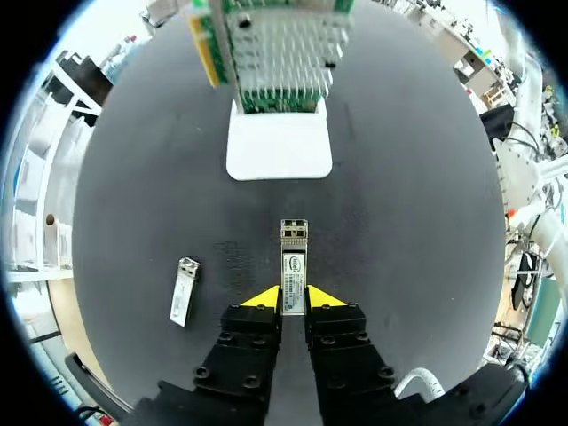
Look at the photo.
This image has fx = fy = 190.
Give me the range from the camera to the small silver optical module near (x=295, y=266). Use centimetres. 10.6 centimetres.
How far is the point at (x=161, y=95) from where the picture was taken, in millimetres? 140 millimetres.
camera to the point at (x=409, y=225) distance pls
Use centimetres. 14.3 centimetres.
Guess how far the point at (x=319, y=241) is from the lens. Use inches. 5.3 inches.
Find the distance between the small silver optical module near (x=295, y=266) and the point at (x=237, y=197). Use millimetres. 67 millimetres.
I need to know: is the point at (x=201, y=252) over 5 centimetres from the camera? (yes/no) Yes.
